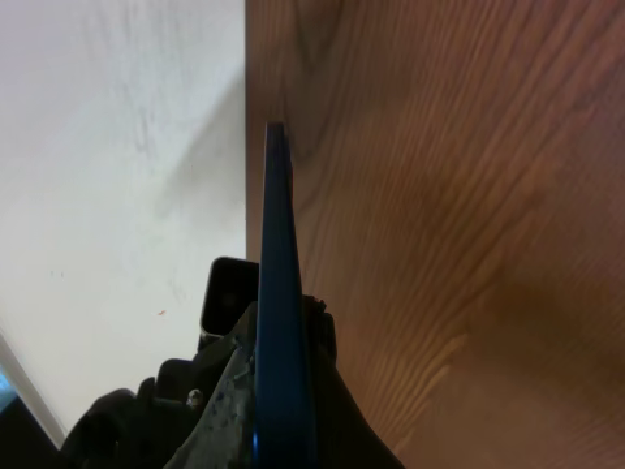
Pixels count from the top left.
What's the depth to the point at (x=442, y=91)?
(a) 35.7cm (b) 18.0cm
a
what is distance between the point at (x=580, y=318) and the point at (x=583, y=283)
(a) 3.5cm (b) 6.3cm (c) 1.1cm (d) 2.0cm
a
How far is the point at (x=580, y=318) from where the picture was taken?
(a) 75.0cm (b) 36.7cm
b
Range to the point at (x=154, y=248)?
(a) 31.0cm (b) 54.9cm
b
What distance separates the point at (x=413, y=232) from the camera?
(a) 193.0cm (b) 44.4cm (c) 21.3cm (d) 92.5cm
b
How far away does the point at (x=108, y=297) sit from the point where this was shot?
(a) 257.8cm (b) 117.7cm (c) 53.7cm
c
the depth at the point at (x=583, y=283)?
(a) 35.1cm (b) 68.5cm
a
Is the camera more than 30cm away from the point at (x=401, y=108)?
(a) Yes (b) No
a
